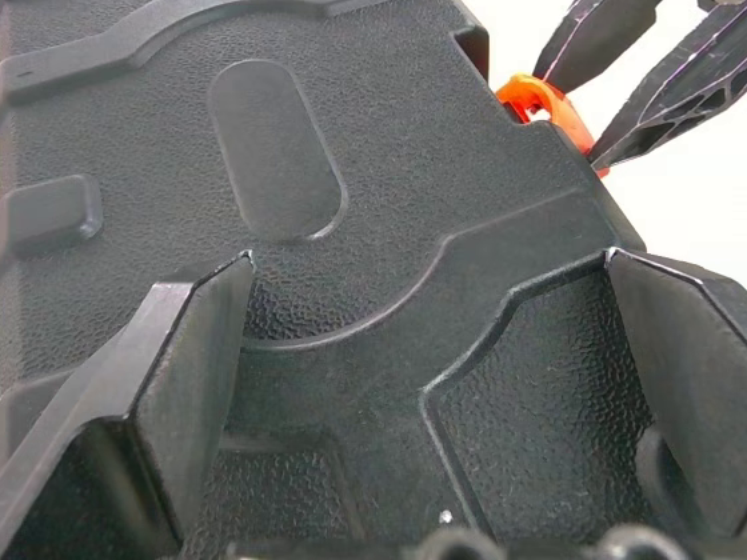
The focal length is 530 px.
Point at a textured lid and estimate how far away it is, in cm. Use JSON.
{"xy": [284, 120], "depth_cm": 13.3}
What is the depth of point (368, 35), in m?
0.15
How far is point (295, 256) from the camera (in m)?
0.11
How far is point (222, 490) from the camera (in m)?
0.09
